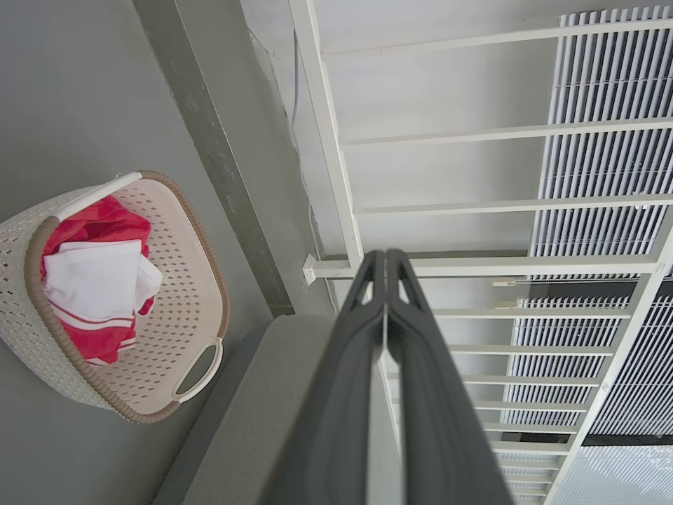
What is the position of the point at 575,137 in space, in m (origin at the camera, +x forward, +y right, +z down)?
(0.684, 0.528, -0.257)

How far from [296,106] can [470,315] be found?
0.794 metres

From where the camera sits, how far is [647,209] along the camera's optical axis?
0.732 meters

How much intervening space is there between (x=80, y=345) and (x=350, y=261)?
0.655 metres

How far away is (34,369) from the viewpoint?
0.391 meters

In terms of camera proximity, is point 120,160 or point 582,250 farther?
point 582,250

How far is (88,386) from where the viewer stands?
373 mm

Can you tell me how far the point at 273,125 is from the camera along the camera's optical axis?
2.800 feet

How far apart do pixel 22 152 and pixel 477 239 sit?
1077 millimetres

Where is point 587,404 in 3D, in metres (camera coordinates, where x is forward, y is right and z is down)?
(1.082, 0.863, 0.529)

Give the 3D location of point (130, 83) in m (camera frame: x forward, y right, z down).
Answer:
(0.543, -0.324, -0.266)

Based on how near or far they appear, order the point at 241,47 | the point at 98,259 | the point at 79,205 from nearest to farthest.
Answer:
the point at 79,205 < the point at 98,259 < the point at 241,47

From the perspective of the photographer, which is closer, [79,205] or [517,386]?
[79,205]

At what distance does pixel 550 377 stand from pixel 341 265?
2.631 feet

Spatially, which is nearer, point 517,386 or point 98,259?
point 98,259

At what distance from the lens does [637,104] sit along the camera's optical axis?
61.6 cm

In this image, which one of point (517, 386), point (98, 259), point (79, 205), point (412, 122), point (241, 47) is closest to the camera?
point (79, 205)

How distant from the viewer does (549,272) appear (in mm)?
867

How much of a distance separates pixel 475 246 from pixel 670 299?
0.584 m

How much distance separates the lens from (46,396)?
426 millimetres

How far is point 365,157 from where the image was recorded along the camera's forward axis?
102.9 centimetres

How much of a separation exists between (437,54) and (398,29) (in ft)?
0.376

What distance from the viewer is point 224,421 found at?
59.5cm
